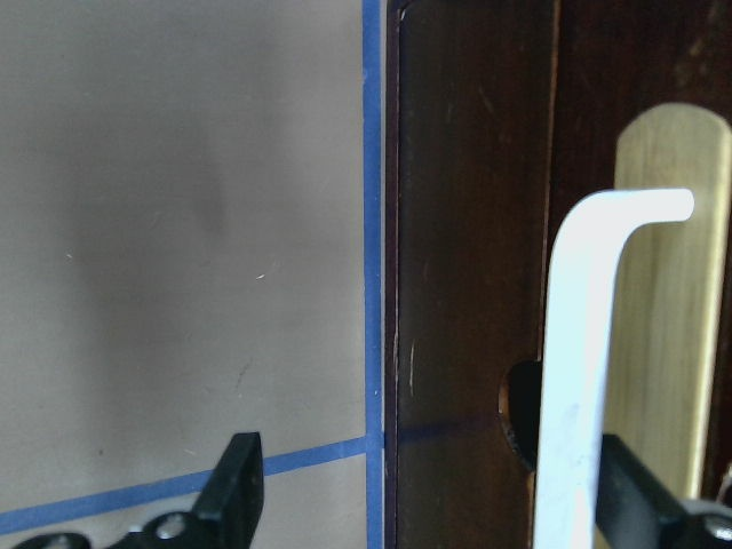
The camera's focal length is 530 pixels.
Depth reading at the spot at 402,204? ~26.0cm.
Work out which of the spot at 238,150 and the spot at 687,496 is closer to the camera. The spot at 687,496.
What is the depth value of the spot at 453,178? ~22.0cm.
please estimate depth for the spot at 469,432 ~22.0cm.
What is the distance between the camera and the spot at 491,345? ~20.4cm.
For this image, determine the depth of the spot at 154,136. ~22.6cm.
